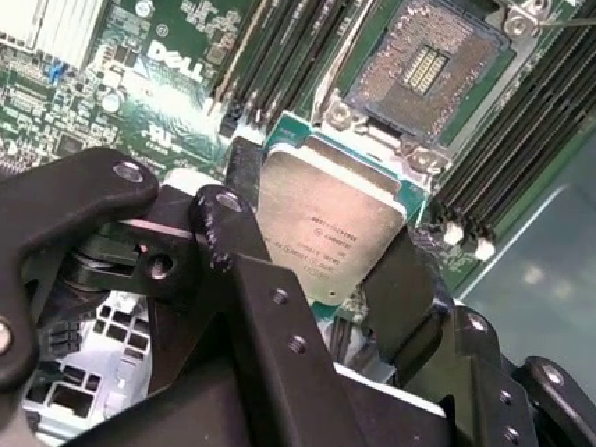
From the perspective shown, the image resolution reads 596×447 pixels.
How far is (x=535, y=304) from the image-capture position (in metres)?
0.260

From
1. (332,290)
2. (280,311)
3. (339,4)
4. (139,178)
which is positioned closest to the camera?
(280,311)

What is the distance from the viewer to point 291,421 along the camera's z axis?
0.214 feet

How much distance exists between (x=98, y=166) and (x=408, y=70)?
0.604ft

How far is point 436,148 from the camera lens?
27.1 centimetres

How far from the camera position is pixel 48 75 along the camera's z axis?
0.251 metres

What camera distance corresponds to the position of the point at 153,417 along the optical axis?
0.214ft

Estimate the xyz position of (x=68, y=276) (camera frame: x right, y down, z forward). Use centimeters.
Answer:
(-4.2, 1.0, 10.1)

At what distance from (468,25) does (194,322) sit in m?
0.200

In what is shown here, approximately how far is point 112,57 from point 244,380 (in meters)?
0.212

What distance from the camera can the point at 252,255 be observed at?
10.0 centimetres

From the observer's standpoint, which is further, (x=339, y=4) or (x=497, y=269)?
(x=497, y=269)

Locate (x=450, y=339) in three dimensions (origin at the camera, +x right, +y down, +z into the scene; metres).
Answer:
(0.033, 0.025, 0.118)

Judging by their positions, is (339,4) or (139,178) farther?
(339,4)

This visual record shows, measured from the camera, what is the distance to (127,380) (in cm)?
29.1

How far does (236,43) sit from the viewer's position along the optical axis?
244 mm

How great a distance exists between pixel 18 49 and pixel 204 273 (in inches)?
7.84

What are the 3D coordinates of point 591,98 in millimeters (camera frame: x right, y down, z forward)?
(135, -58, 258)

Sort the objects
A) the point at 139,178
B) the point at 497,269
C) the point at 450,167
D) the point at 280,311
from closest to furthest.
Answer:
the point at 280,311 < the point at 139,178 < the point at 450,167 < the point at 497,269

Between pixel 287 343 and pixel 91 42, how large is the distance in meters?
0.207

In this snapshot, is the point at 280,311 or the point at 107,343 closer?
the point at 280,311

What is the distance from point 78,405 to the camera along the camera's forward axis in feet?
0.867

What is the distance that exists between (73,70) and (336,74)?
120 mm
